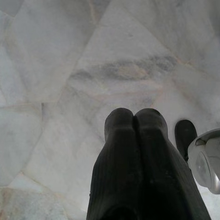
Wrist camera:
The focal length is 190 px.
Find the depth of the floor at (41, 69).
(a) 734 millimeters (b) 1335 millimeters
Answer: (a) 734 millimeters
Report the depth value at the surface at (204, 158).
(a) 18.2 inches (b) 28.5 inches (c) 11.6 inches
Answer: (c) 11.6 inches
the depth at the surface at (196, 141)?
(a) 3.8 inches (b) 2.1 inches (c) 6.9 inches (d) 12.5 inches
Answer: (d) 12.5 inches
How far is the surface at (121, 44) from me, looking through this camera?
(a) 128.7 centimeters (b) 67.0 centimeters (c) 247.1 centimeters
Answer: (b) 67.0 centimeters
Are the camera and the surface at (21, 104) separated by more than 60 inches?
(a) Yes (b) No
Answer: (b) No
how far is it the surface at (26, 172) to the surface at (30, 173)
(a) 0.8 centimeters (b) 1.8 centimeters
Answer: (b) 1.8 centimeters
